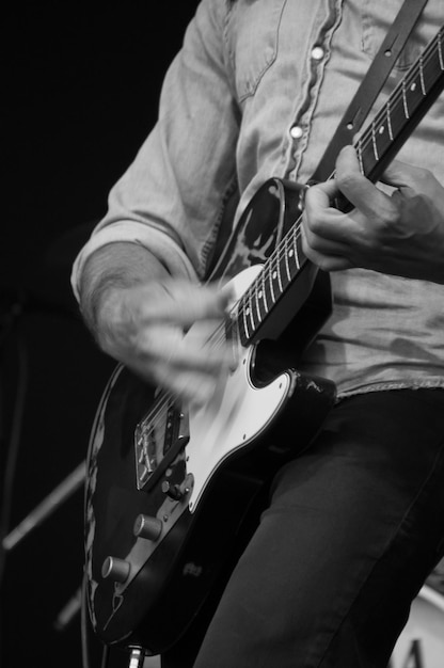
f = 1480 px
### Sanity check: how long is the guitar body at (191, 471) really? A rough figure will do. Spell it out.
Thirty-nine centimetres.

### What's the camera's distance to the white pickguard? A rough figure will do. Spell it out.
One hundred fifteen centimetres.

